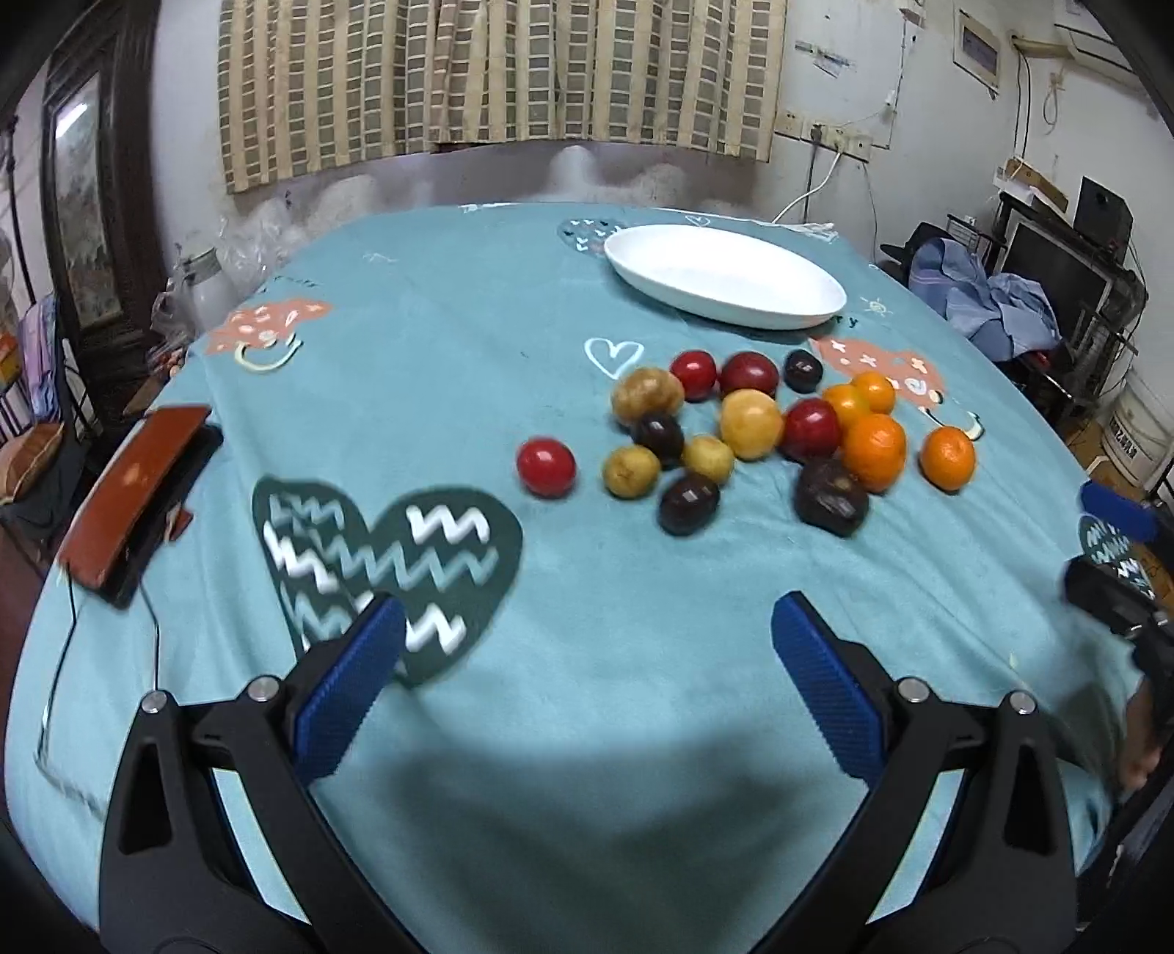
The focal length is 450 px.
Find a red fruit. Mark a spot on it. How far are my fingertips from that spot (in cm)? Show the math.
Where the fingertips would meet: at (586, 583), depth: about 13.1 cm
Red fruit: at (544, 459), depth: about 21.6 cm
Ahead = object depth - fingertip depth = 21.6 - 13.1 = 8.5 cm
Right of the fingertips: about -2.0 cm
Down from the fingertips: about -3.8 cm
Distance = sqrt(ahead^2 + right^2 + down^2) = sqrt(8.5^2 + (-2.0)^2 + (-3.8)^2) = 9.5 cm
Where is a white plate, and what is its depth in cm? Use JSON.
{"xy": [711, 273], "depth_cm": 45.9}
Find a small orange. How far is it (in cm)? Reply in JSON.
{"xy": [874, 445], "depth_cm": 21.5}
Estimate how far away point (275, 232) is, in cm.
93.8
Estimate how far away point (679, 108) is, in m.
0.822
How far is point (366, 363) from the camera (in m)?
0.297
